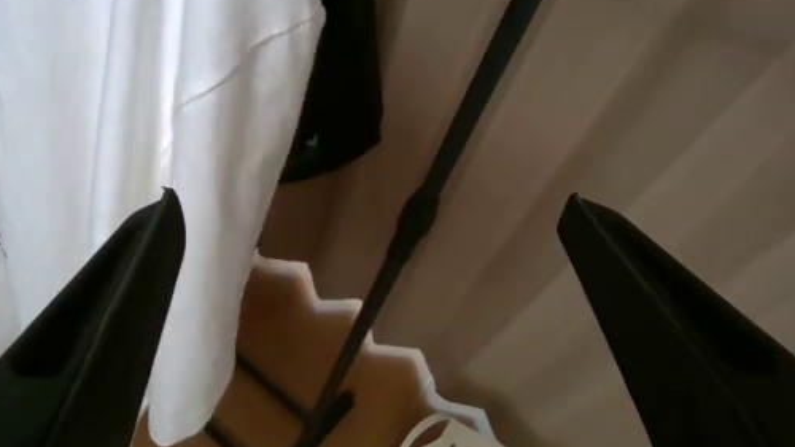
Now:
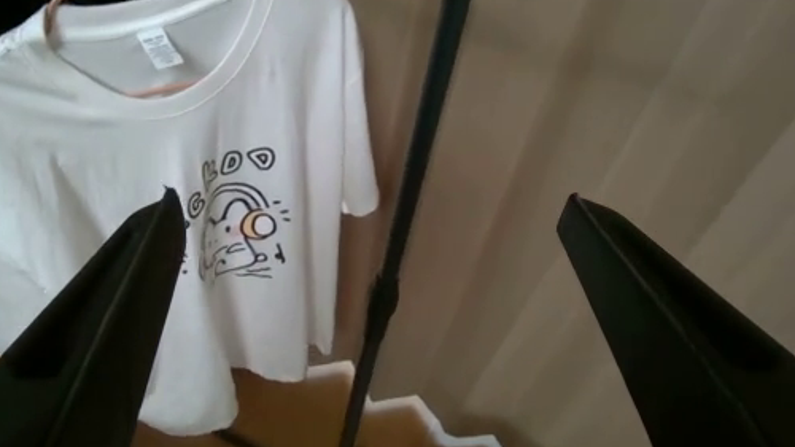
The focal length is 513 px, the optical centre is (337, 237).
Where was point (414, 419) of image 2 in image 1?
[410, 371]
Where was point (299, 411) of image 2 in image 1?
[299, 338]
